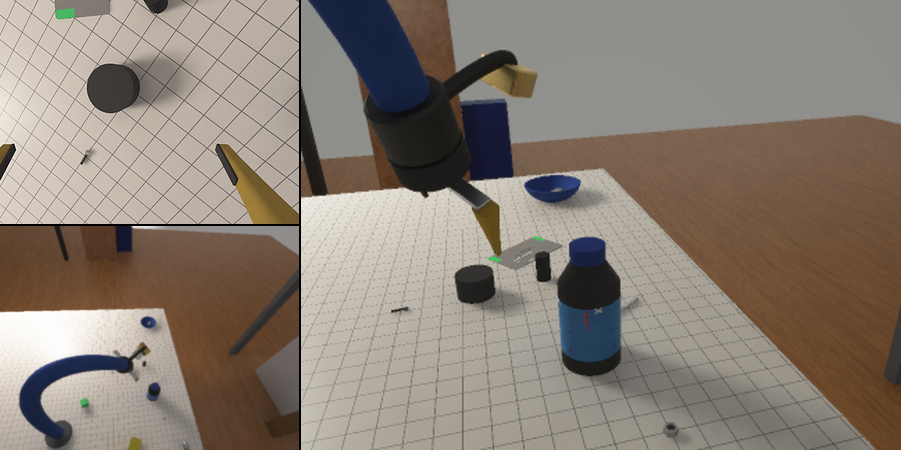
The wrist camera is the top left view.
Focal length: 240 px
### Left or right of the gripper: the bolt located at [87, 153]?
left

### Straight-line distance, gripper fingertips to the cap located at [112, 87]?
approx. 0.083 m

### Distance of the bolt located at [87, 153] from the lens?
approx. 0.246 m

